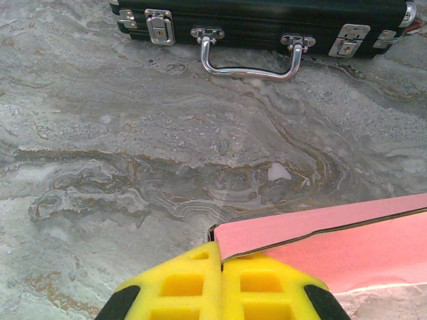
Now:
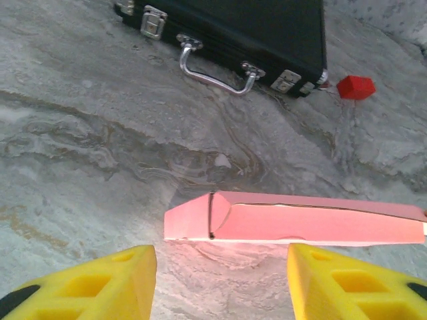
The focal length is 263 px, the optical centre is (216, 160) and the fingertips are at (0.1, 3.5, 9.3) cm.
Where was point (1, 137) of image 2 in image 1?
[31, 199]
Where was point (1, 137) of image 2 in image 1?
[31, 200]
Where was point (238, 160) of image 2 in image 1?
[300, 166]
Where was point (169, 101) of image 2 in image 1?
[198, 112]
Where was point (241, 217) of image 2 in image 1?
out of view
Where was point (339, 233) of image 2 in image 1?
out of view
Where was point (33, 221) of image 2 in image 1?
[68, 289]
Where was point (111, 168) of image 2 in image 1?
[141, 211]
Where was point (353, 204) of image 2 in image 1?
out of view
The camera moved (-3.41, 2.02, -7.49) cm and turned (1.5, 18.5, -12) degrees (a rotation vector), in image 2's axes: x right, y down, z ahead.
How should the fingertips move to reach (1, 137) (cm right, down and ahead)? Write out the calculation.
Same point in image 1: (31, 199)
Lens distortion: small
With the camera's turn undone = (31, 199) rotated by (-1.5, -18.5, 12) degrees = (-149, 157)
Shift in x = -149 - 1 = -150 px
Pixels from centre = -149 - 216 = -365 px
Depth = (focal length * move right - pixels from centre * move ahead) / shift = (263 * (-3.41) - (-365) * (-7.49)) / (-150) = (-896.83 - 2733.85) / (-150) = -3630.68 / (-150) = 24.2 cm
Right of the camera ≈ -20.1 cm
Down from the camera ≈ -2.2 cm
Offset = (right, down, depth) - fingertips = (-20.1, -2.2, 24.2) - (0.1, 3.5, 9.3) = (-20.2, -5.7, 14.9) cm
Is that point where the fingertips would close? no
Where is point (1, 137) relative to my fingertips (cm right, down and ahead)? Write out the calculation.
Same point in image 1: (31, 200)
Lens distortion: small
With the camera's turn undone = (31, 200) rotated by (-1.5, -18.5, 12) degrees = (-150, 158)
Shift in x = -150 - 1 = -151 px
Pixels from centre = -150 - 216 = -366 px
Depth = (focal length * move right - pixels from centre * move ahead) / shift = (263 * (-3.41) - (-366) * (-7.49)) / (-151) = (-896.83 - 2741.34) / (-151) = -3638.17 / (-151) = 24.1 cm
Right of the camera ≈ -20.1 cm
Down from the camera ≈ -2.2 cm
Offset = (right, down, depth) - fingertips = (-20.1, -2.2, 24.1) - (0.1, 3.5, 9.3) = (-20.2, -5.7, 14.8) cm
Is that point where the fingertips would close? no
